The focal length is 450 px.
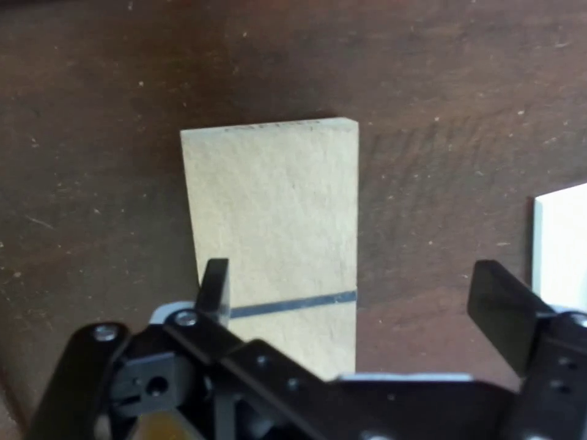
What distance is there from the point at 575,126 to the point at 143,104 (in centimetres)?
23.3

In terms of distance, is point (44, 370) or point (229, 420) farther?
point (44, 370)

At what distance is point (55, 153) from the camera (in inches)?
7.76

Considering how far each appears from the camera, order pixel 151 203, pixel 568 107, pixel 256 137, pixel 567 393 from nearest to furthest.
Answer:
1. pixel 567 393
2. pixel 256 137
3. pixel 151 203
4. pixel 568 107

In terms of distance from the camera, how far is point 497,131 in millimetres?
252

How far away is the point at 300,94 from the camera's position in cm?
21.7

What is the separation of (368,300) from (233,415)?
0.182 meters

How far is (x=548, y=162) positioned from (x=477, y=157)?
46mm

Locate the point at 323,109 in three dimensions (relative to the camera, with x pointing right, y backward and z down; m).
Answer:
(0.014, -0.222, -0.054)

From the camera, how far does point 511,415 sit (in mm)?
78

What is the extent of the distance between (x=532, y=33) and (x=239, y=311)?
204 mm

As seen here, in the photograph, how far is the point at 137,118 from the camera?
201 mm

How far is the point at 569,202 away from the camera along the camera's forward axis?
10.88 inches

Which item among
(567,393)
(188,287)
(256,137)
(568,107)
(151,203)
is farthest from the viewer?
(568,107)

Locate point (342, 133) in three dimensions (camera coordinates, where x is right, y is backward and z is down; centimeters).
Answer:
(2.2, -20.4, -3.9)

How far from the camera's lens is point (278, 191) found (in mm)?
206

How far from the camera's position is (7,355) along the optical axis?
0.224 m

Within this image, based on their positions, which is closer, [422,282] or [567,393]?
[567,393]

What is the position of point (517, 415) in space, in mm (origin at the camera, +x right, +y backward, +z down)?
(37, -77, 33)

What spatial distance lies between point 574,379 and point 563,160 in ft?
0.706

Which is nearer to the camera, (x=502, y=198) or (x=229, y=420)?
(x=229, y=420)

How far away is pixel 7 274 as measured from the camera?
0.688ft

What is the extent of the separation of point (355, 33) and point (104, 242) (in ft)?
0.517
